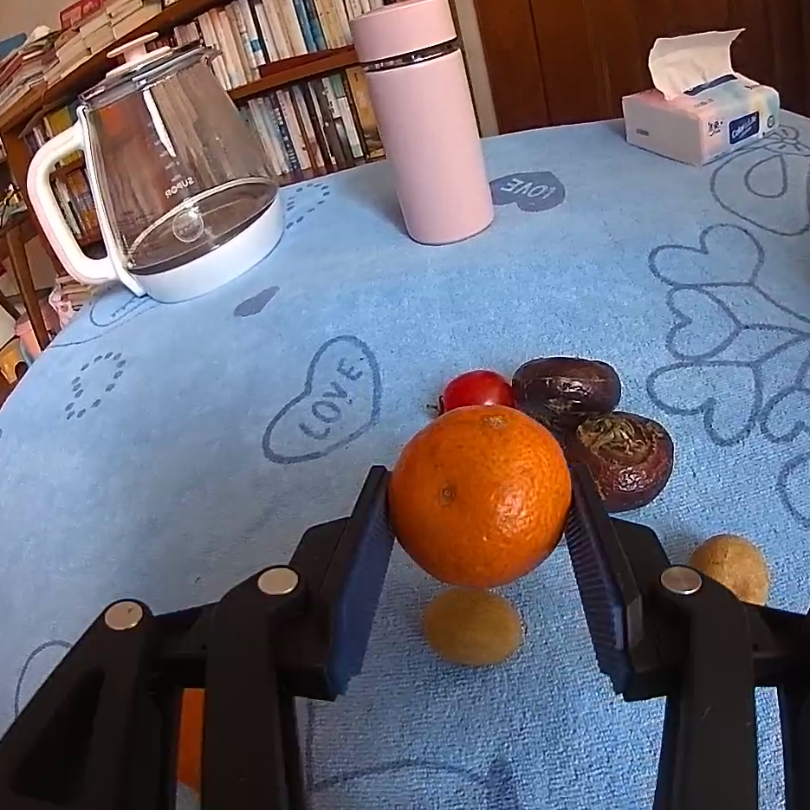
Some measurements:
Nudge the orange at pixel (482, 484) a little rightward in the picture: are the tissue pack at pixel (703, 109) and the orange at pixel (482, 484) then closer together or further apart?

closer together

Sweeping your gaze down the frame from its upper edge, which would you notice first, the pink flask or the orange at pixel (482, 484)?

the pink flask

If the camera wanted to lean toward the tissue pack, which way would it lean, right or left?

right

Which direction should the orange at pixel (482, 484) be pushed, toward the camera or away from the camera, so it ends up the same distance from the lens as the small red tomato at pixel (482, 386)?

away from the camera

